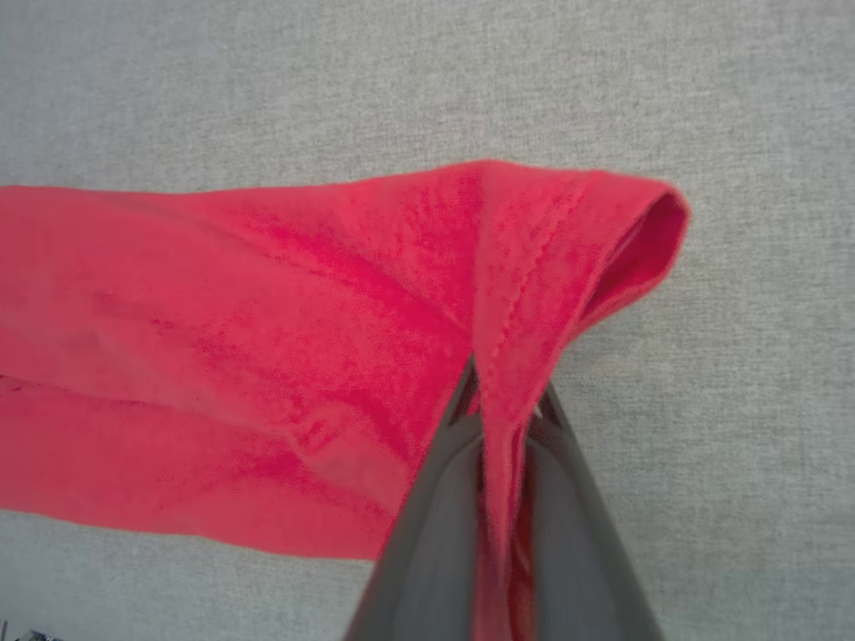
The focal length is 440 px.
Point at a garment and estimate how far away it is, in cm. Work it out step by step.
Location: (230, 312)
Edge pixels: (271, 552), (305, 187)
Apparent size = sqrt((305 - 271)**2 + (552 - 187)**2) = 367 px
Physical size ~ 13.4 cm
Depth = focal length * physical size / apparent size = 440 * 13.4 / 367 = 16.1 cm
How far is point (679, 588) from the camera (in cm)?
13.2
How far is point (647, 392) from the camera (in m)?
0.134
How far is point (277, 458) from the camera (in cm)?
16.0
